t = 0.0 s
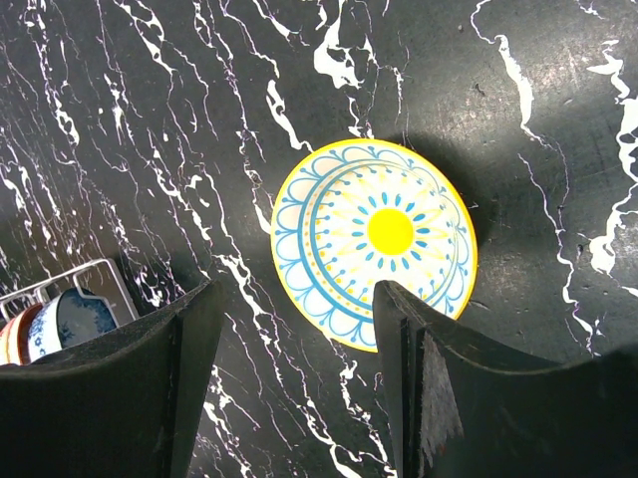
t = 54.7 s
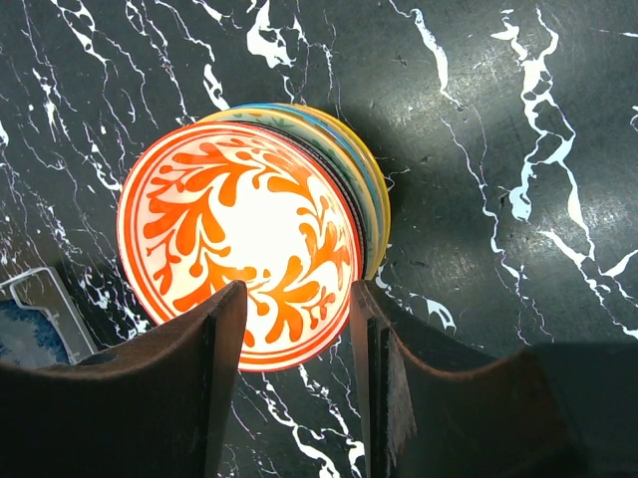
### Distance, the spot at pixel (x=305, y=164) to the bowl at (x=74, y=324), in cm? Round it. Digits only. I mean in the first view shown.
34

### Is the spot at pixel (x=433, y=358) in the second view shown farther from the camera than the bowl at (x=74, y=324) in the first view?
no

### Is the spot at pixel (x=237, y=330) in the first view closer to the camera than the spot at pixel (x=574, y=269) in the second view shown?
no

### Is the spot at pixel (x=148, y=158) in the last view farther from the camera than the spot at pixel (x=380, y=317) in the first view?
yes

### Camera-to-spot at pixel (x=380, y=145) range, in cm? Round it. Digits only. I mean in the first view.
19

